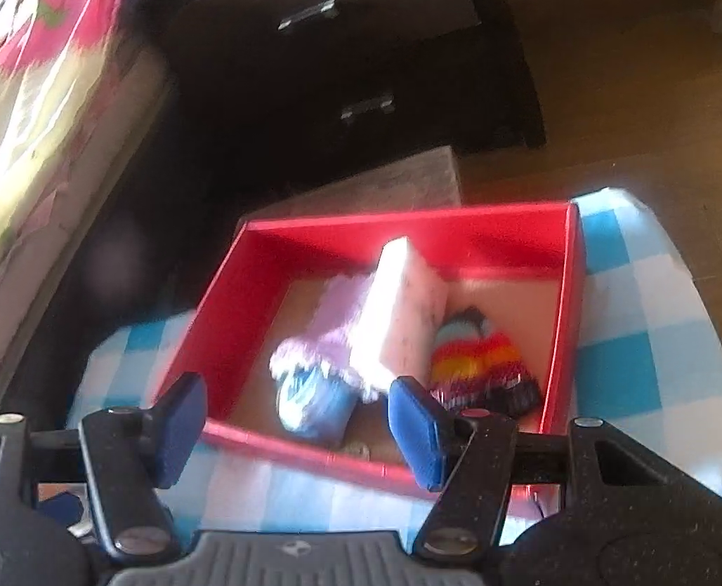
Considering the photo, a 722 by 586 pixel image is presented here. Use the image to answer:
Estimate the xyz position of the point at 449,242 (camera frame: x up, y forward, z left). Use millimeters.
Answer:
(37, 385, -66)

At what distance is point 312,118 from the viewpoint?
847 millimetres

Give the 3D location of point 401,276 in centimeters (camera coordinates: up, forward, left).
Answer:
(1.1, 34.3, -2.6)

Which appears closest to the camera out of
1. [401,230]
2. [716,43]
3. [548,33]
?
[401,230]

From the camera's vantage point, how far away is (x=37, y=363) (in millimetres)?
528

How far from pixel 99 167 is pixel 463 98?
0.556 meters

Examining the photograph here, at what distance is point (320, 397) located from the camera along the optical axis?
34.5cm

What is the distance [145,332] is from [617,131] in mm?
775

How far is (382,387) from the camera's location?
1.080 ft

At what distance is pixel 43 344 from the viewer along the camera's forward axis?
54.0 centimetres

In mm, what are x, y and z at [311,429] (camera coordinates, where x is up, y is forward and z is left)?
(-92, 344, 32)

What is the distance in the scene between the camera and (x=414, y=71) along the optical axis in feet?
2.441

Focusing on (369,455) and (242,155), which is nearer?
(369,455)

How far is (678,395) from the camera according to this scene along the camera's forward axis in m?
0.280

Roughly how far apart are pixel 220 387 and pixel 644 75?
90.5 centimetres

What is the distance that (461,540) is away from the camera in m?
0.060

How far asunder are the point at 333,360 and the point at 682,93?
2.706ft

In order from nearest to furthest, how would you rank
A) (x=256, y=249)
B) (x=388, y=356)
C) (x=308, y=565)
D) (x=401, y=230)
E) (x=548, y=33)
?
(x=308, y=565)
(x=388, y=356)
(x=401, y=230)
(x=256, y=249)
(x=548, y=33)

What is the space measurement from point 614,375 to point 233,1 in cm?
69.6

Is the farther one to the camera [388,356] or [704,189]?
[704,189]

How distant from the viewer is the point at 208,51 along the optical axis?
75.0cm

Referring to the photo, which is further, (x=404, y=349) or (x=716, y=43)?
(x=716, y=43)

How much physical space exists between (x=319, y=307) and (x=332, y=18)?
46.0 centimetres
